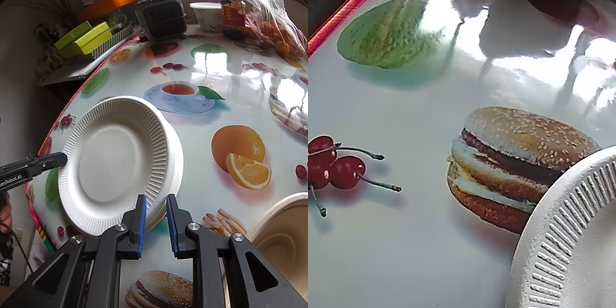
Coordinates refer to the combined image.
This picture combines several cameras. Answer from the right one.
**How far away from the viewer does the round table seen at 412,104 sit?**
199 mm

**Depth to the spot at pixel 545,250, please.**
127 mm

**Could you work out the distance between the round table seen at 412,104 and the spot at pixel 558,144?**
87 mm

